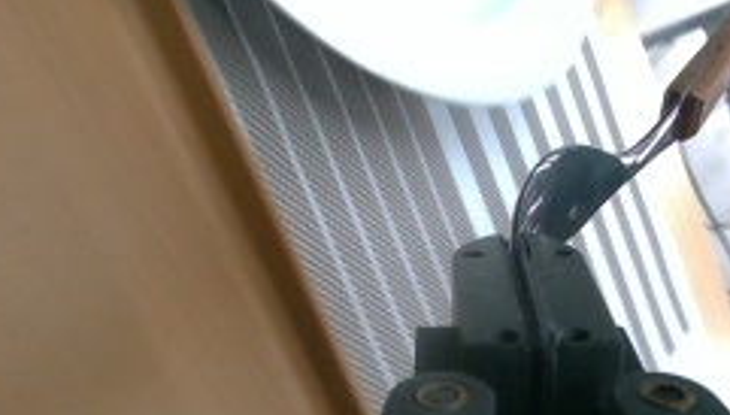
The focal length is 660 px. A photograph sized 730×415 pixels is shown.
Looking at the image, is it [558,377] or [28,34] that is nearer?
[558,377]

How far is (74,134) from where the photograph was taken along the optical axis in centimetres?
15.5

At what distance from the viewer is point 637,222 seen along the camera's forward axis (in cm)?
31.9

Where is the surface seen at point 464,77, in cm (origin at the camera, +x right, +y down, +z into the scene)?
(3.2, -4.1, 21.0)

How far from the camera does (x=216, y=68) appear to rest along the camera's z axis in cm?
18.2

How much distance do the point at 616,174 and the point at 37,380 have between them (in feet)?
0.467

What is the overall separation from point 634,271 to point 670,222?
2.39 inches

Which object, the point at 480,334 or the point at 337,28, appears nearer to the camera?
the point at 480,334

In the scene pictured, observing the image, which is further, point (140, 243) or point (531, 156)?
point (531, 156)

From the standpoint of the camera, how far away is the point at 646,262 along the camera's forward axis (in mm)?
319

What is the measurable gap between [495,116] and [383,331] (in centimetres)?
10.4

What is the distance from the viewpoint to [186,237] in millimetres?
165

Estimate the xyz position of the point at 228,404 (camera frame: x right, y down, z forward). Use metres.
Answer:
(-0.032, 0.048, 0.163)

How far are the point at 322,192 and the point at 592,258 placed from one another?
147 millimetres

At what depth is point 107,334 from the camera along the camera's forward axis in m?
0.149

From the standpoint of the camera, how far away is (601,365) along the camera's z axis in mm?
80

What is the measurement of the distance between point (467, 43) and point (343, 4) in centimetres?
5.6

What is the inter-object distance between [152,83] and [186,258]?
0.043 m

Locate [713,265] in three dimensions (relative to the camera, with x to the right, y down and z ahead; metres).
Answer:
(0.219, 0.036, 0.388)

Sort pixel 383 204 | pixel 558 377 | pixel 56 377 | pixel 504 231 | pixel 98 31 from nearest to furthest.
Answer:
pixel 558 377 < pixel 56 377 < pixel 98 31 < pixel 383 204 < pixel 504 231

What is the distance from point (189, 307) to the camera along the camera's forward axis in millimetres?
162

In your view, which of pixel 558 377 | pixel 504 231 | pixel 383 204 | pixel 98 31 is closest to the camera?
pixel 558 377

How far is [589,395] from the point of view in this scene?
7.9 cm
